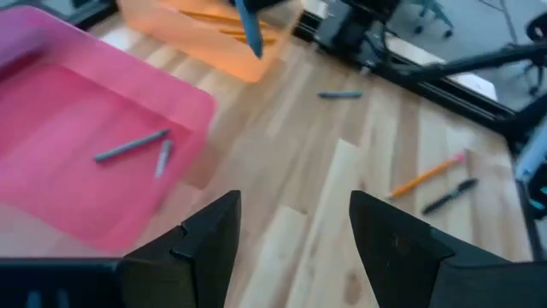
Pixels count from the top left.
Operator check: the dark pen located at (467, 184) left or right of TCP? Right.
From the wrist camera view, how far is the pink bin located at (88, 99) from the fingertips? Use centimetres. Looks like 35.1 centimetres.
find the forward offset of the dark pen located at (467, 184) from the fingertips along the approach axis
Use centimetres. Something like 29.5 centimetres.
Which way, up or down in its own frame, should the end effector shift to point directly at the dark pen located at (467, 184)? Move the gripper down.
